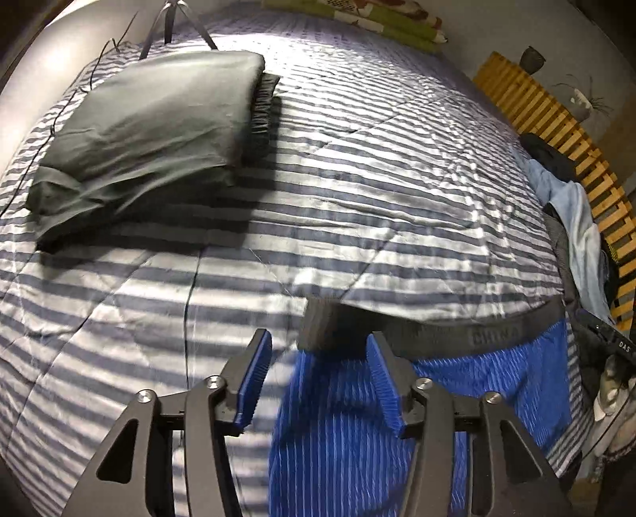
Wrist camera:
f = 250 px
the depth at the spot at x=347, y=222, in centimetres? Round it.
19 cm from the camera.
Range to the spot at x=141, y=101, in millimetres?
136 mm from the camera.
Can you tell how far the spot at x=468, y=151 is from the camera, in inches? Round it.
12 in from the camera.
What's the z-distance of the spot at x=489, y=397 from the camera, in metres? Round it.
Roughly 0.06 m.
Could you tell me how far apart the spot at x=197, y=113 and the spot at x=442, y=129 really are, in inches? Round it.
Roughly 14 in in a straight line.
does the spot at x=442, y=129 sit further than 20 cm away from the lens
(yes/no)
yes
